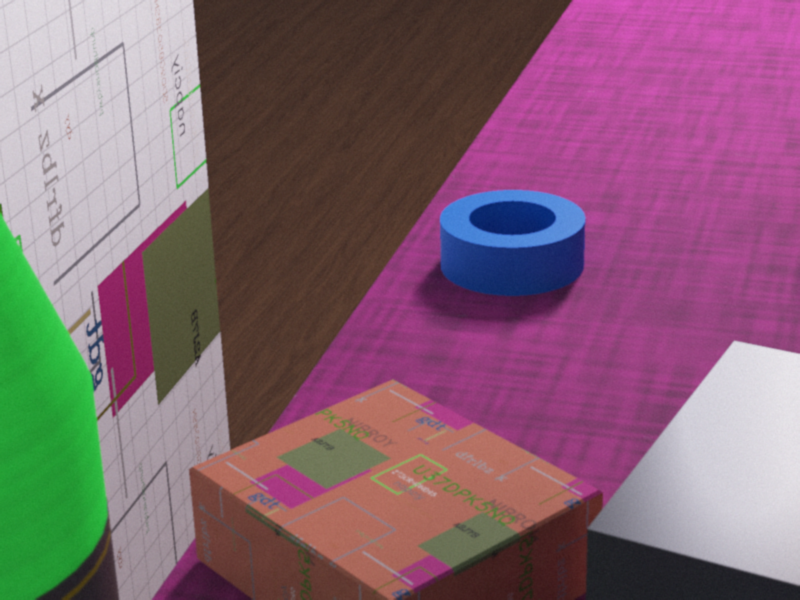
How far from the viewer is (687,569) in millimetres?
323

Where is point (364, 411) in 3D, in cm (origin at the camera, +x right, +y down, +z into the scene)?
(-1.0, 3.1, 48.0)

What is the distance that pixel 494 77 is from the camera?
3.590 m

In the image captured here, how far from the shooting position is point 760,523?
330mm

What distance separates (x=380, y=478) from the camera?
1.469ft

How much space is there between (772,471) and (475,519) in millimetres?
102

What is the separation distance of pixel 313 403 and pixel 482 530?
133mm

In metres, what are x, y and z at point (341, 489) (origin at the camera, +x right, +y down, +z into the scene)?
(-0.015, 0.049, 0.443)

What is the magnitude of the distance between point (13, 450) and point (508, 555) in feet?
0.643

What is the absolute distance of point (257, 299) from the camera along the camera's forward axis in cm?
266.2

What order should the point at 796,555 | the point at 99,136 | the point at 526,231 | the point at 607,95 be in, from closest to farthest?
1. the point at 796,555
2. the point at 526,231
3. the point at 607,95
4. the point at 99,136

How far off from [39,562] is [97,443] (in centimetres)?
2.3

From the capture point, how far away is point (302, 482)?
0.447m

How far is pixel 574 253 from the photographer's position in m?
0.617

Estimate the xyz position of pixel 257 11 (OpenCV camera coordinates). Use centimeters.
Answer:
(-33.9, -68.6, 407.7)

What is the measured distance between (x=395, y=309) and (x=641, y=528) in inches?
11.12

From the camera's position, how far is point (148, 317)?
1.261 m

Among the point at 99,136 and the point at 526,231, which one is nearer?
the point at 526,231

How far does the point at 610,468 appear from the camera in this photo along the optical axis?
1.660ft

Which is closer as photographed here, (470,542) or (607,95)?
(470,542)

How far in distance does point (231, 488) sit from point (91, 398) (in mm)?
180

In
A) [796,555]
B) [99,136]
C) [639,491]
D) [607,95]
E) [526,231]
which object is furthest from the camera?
[99,136]

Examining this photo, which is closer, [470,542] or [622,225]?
[470,542]
